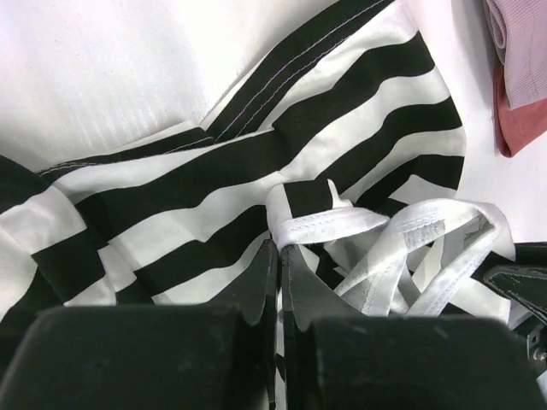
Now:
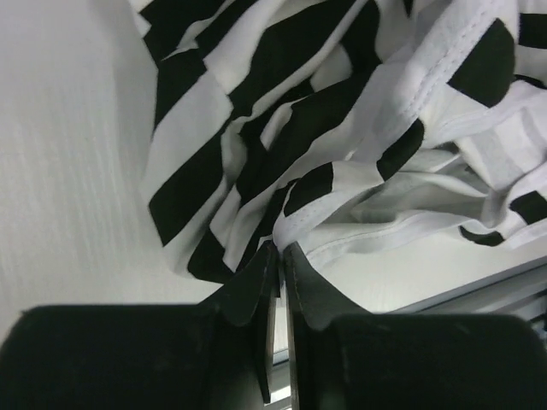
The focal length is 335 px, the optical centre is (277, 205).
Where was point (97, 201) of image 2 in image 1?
out of view
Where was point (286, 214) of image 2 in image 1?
moved
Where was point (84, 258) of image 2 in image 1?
out of view
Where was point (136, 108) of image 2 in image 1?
out of view
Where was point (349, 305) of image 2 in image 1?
on the gripper
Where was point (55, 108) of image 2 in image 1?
out of view
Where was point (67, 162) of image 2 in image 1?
out of view
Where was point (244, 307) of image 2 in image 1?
on the gripper
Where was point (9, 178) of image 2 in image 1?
out of view
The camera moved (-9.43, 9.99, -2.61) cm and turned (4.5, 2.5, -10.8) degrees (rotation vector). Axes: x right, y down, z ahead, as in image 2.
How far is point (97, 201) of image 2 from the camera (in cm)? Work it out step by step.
Match in image 1: out of view, so can't triangulate
Depth by eye ≈ 15.5 cm
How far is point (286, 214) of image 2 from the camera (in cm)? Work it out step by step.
Match in image 1: it moved, so can't triangulate
Depth by eye ≈ 13.5 cm
